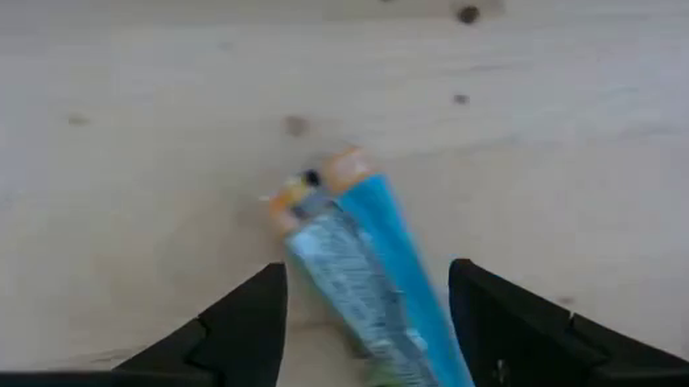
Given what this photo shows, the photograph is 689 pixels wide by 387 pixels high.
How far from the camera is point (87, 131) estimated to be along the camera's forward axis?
122 millimetres

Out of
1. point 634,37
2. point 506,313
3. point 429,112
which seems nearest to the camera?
point 506,313

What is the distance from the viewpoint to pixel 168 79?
0.13 m

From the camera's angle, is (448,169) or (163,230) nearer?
(163,230)

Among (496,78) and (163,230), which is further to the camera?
(496,78)

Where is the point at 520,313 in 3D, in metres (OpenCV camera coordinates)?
(0.031, 0.021, 0.077)

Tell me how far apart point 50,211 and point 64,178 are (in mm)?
10

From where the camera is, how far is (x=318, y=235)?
0.398 ft

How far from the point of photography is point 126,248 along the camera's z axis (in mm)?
123

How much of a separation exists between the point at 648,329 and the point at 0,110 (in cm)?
23.4

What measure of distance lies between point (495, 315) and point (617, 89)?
132 mm

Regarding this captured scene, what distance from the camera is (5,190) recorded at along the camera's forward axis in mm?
115

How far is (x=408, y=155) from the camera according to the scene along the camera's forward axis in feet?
0.48

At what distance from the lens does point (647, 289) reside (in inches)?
6.65

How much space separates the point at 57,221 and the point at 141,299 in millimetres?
33

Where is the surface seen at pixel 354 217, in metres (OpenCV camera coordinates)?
(0.003, 0.007, 0.126)

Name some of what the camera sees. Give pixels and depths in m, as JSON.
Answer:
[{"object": "blue granola bar", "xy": [363, 255], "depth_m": 0.125}]

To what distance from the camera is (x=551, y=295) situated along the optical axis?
158 mm
